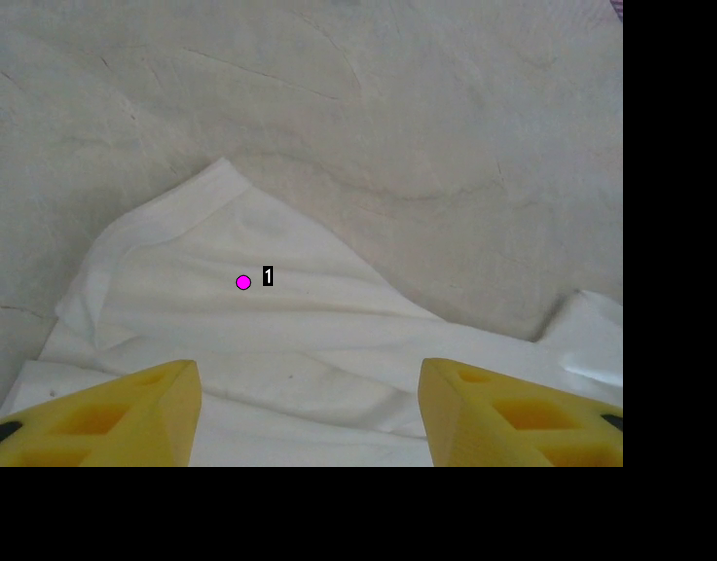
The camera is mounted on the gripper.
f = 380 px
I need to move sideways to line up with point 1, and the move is 1.5 inches left.
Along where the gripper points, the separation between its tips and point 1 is 4.8 inches.
